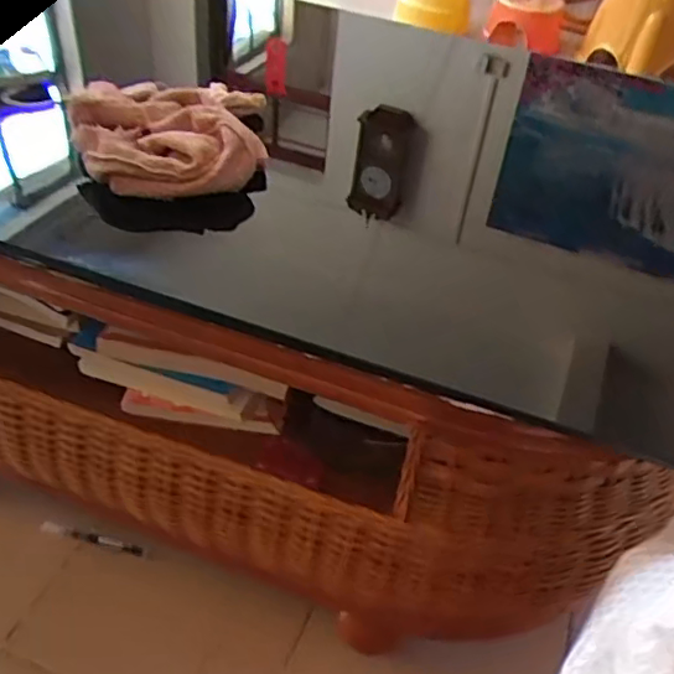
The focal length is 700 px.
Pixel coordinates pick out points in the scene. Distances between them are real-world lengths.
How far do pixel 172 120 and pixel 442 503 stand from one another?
15.12 inches

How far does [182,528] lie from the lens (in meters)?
0.702

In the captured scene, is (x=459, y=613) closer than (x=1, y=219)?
Yes

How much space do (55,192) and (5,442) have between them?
1753 millimetres

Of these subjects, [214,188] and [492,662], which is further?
[492,662]

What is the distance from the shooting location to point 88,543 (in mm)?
880

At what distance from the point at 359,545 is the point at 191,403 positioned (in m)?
0.205

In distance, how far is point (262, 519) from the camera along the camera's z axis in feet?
2.129

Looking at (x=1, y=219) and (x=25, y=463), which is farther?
(x=1, y=219)

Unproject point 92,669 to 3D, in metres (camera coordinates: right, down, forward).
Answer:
(-0.273, 0.371, 0.785)

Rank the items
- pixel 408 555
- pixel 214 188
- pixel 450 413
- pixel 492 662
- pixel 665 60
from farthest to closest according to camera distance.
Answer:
pixel 665 60, pixel 492 662, pixel 408 555, pixel 214 188, pixel 450 413

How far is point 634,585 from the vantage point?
397mm

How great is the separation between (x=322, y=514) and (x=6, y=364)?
1.190ft

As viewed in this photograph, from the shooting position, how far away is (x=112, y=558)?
87.2 centimetres

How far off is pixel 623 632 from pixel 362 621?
0.369 metres

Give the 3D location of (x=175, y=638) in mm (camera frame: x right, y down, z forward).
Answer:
(-185, 345, 806)

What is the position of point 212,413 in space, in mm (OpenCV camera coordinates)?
(-118, 72, 665)

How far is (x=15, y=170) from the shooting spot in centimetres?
231.6

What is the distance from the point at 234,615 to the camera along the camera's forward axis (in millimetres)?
840

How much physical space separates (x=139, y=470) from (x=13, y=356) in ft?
0.609

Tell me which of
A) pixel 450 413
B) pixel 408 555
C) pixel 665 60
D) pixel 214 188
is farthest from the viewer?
pixel 665 60

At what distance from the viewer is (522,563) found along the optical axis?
0.618m

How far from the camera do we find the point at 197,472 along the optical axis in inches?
25.82
